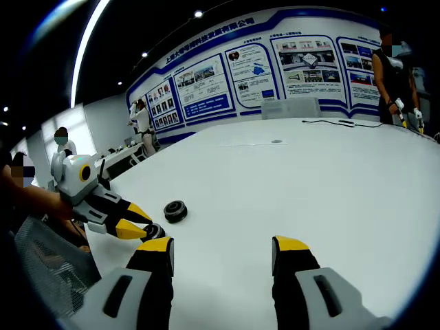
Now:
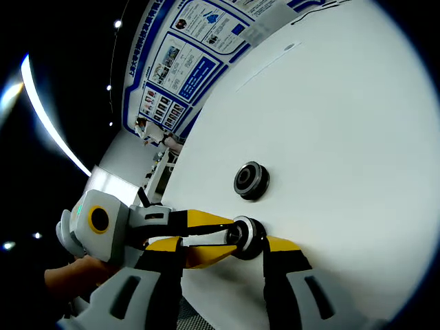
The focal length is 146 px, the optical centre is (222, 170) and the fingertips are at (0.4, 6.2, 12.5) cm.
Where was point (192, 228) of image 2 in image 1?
[128, 211]
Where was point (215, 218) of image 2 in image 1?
[144, 214]
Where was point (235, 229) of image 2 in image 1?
[150, 228]
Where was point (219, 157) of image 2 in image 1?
[170, 184]
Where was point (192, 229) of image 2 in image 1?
[128, 212]
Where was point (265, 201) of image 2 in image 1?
[174, 225]
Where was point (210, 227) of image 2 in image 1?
[139, 216]
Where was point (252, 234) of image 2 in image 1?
[157, 235]
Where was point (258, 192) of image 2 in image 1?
[174, 219]
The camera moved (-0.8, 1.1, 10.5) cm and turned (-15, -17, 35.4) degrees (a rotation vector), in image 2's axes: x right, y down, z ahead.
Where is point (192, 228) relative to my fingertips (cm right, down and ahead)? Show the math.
In image 1: (128, 211)
Lens distortion: too large to triangulate
Estimated depth ≈ 13.4 cm
Right of the camera ≈ -3.0 cm
Down from the camera ≈ 5.8 cm
From the fingertips = (right, down, depth) − fingertips = (-3.0, 5.8, 13.4) − (0.4, 6.2, 12.5) = (-3.4, -0.4, 0.9) cm
Between the fingers? maybe
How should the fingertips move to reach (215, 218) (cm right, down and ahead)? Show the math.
In image 1: (144, 214)
Lens distortion: too large to triangulate
Estimated depth ≈ 13.9 cm
Right of the camera ≈ -0.7 cm
Down from the camera ≈ 4.8 cm
From the fingertips = (right, down, depth) − fingertips = (-0.7, 4.8, 13.9) − (0.4, 6.2, 12.5) = (-1.1, -1.4, 1.4) cm
Between the fingers? maybe
